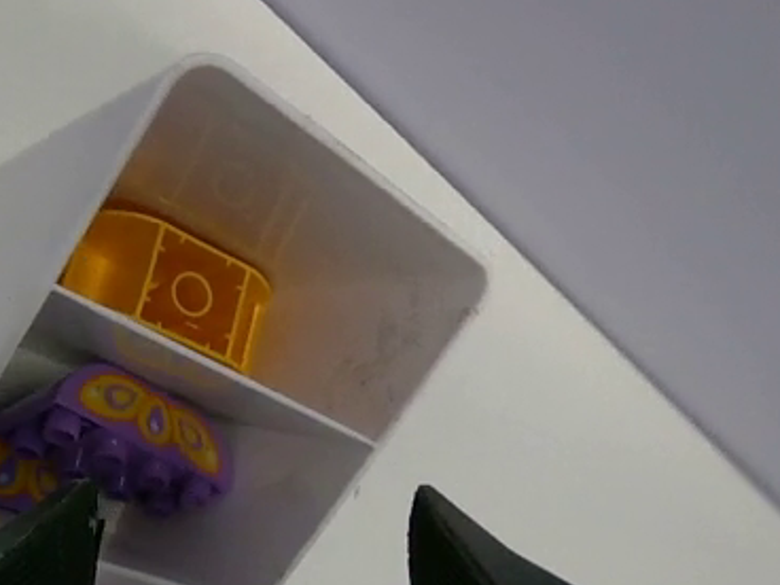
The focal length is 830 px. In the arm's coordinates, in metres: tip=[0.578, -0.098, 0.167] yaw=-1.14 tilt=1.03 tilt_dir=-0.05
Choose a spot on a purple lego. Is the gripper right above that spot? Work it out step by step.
Purple lego: pixel (100, 424)
Where the gripper would land: (56, 458)
Gap right in the picture ≈ 0.008 m
Gap up in the picture ≈ 0.008 m
Picture right, in the arm's axes = (cos(yaw), sin(yaw)) = (cos(-1.14), sin(-1.14)) = (0.418, -0.909)
Picture up, in the arm's axes = (-sin(yaw), cos(yaw)) = (0.909, 0.418)
Move = gap right · picture right + gap up · picture up = 0.008 · (0.418, -0.909) + 0.008 · (0.909, 0.418) = (0.011, -0.004) m
Goal = tip + move = (0.578, -0.098) + (0.011, -0.004) = (0.589, -0.102) m
Distance to move = √(0.011² + (-0.004)²) = 0.012 m
Lined up (within 0.02 m)? 0.012 < 0.02, so yes
